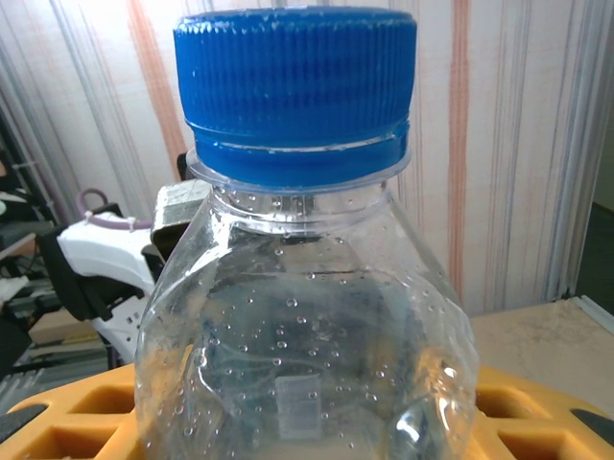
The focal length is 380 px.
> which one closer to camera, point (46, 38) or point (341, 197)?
point (341, 197)
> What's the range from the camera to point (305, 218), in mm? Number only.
76
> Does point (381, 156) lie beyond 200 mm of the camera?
no
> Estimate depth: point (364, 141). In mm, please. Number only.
66
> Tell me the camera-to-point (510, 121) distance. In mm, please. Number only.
714
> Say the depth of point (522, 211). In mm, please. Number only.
797
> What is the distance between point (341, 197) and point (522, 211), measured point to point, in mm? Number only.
854
